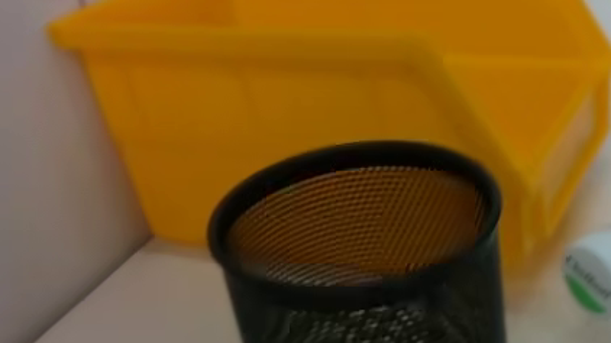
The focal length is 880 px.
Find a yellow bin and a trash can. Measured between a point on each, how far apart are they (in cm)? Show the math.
Yellow bin: at (255, 55), depth: about 35.1 cm
Trash can: at (355, 251), depth: about 29.1 cm
Offset across the image: about 8.7 cm
Depth offset = 35.1 - 29.1 = 6.0 cm
Total distance = sqrt(offset across the image^2 + depth offset^2) = sqrt(8.7^2 + 6.0^2) = 10.6 cm
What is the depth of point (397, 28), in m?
0.458
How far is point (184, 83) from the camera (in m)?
0.378
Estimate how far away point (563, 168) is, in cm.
37.6
